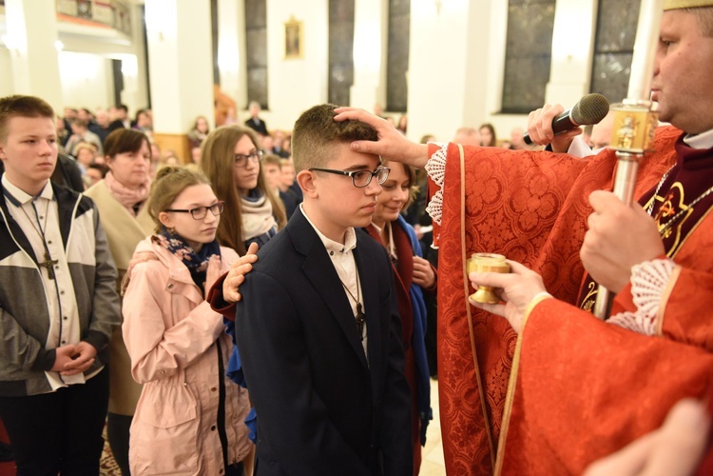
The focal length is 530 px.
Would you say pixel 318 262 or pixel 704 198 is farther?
pixel 318 262

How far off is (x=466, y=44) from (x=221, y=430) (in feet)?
26.1

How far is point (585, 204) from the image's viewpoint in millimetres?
1499

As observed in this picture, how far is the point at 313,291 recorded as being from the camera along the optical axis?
60.2 inches

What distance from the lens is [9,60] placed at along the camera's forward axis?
61.1 ft

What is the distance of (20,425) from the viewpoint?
7.20ft

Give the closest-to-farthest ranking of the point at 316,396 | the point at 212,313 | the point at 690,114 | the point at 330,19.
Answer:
the point at 690,114
the point at 316,396
the point at 212,313
the point at 330,19

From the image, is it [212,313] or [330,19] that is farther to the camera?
[330,19]

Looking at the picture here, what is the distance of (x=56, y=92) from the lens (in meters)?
12.0

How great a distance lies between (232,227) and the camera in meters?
2.71

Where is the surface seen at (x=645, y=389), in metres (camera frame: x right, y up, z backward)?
(0.52, -0.27, -0.95)

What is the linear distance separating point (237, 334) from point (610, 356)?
99cm

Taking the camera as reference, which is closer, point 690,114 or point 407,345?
point 690,114

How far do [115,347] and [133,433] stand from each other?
0.66 meters

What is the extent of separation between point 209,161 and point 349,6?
468 inches

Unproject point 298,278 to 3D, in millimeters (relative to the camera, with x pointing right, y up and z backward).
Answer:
(-166, -117, -1529)

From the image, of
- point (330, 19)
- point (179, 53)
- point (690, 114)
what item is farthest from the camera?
point (330, 19)

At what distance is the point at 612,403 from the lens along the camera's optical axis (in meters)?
0.98

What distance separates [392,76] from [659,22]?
1273 centimetres

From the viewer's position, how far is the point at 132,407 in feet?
8.46

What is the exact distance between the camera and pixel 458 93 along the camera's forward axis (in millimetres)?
8828

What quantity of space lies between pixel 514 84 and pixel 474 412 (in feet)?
36.6

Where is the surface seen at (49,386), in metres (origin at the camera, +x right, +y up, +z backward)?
(-1.28, -0.62, -2.21)
